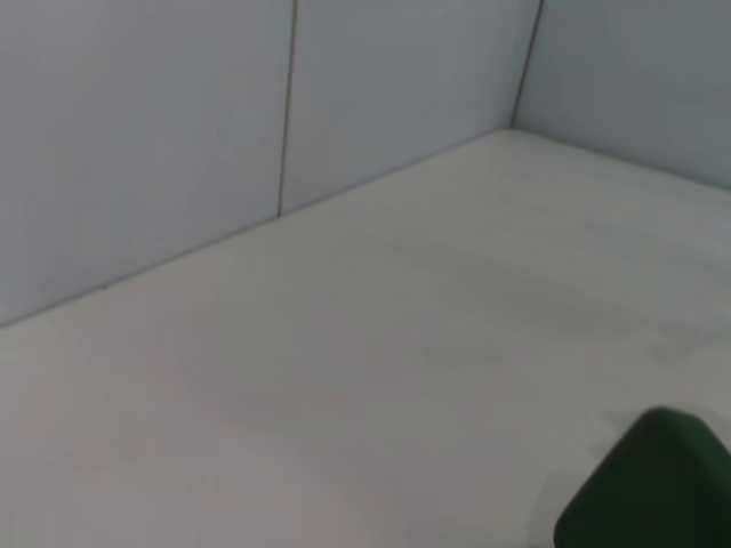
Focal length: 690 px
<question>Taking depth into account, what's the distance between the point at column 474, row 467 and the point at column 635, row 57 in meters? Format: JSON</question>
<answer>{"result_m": 0.539}</answer>
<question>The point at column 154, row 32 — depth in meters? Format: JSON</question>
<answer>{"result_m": 0.341}</answer>
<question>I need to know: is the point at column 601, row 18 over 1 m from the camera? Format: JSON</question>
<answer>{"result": false}</answer>
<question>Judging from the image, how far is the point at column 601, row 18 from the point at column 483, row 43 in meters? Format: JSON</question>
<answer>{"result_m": 0.136}</answer>
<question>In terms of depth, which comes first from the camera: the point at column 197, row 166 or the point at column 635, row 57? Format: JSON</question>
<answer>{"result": "point at column 197, row 166"}</answer>
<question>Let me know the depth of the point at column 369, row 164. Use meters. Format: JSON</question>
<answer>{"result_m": 0.562}</answer>
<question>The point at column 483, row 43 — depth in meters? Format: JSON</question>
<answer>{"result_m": 0.651}</answer>
